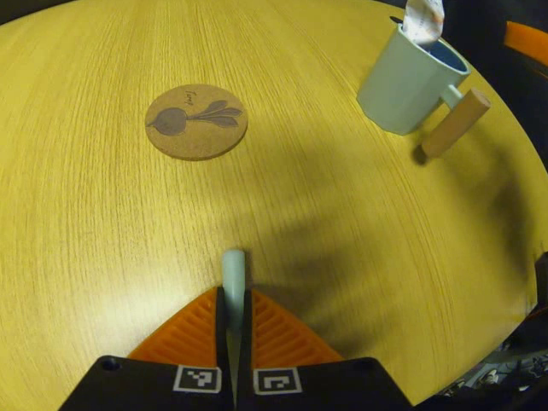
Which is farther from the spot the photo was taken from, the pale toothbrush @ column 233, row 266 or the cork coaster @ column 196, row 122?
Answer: the cork coaster
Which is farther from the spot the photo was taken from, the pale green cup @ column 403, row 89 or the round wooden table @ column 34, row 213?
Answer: the pale green cup
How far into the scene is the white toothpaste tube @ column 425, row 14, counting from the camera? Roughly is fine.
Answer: 15 cm
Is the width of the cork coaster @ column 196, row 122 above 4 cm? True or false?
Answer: true
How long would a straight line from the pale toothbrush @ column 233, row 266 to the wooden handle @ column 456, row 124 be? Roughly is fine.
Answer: 20 cm
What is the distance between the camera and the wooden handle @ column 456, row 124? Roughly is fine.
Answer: 16 cm
